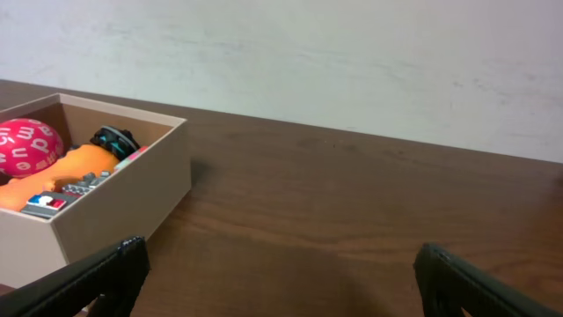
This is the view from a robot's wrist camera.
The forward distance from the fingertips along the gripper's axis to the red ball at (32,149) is 18.9 cm.
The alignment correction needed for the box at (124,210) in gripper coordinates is 14.0 cm left and 7.8 cm down.
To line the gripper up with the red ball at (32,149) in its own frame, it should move 25.0 cm left and 4.0 cm down.
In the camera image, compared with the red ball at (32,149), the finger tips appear lower.
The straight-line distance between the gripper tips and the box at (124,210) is 21.2 cm.
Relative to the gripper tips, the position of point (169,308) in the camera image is lower.
